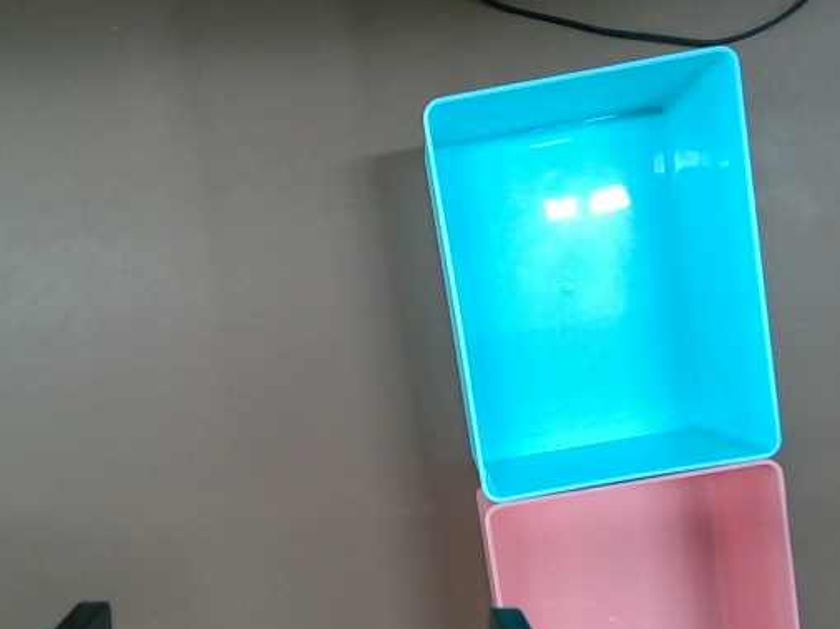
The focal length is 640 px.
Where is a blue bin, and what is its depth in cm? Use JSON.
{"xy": [593, 193], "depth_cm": 59.4}
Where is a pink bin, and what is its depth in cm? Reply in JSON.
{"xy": [651, 585], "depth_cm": 62.0}
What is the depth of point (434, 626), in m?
0.629
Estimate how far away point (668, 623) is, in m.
0.623
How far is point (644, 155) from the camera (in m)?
0.589
